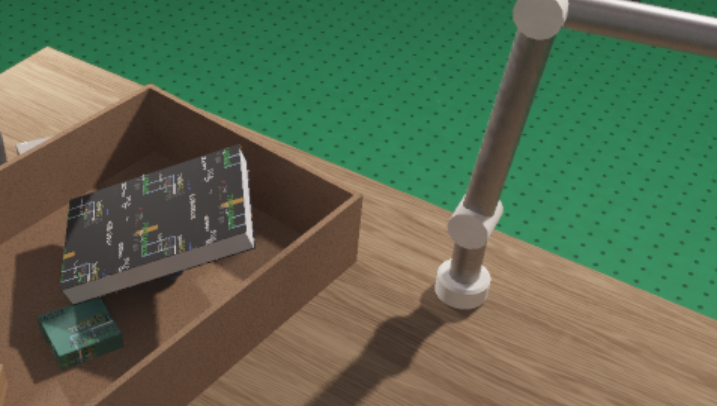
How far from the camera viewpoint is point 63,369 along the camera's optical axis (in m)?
1.19

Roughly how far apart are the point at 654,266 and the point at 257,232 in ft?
5.71

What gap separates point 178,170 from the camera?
1.32 metres

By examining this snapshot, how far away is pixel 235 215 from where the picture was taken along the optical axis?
1.22m

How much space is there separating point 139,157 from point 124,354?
1.318 feet

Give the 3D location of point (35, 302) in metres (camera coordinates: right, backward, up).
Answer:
(-0.422, -1.275, -0.130)

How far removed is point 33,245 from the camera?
1359 millimetres

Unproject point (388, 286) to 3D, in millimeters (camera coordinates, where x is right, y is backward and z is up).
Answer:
(41, -1354, -114)

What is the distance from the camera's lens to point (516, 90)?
1.12m

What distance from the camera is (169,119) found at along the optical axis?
1484 mm

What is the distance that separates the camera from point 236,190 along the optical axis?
1254 mm

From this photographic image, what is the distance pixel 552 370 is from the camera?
4.128 feet

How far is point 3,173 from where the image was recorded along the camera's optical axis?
4.280ft

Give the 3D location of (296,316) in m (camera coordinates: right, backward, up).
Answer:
(-0.081, -1.297, -0.149)
